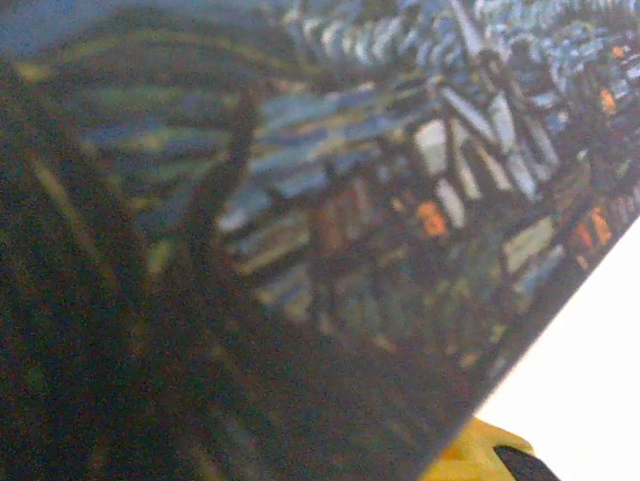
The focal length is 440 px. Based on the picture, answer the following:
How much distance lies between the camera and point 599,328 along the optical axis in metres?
0.183

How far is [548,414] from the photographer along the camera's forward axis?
0.504 feet

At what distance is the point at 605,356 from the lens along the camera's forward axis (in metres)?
0.181

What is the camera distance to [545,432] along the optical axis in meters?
0.151

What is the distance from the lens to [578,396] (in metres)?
0.165

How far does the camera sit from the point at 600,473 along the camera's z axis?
162 millimetres

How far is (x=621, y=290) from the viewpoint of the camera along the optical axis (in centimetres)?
19.9

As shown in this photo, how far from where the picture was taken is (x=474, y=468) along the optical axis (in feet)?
0.195
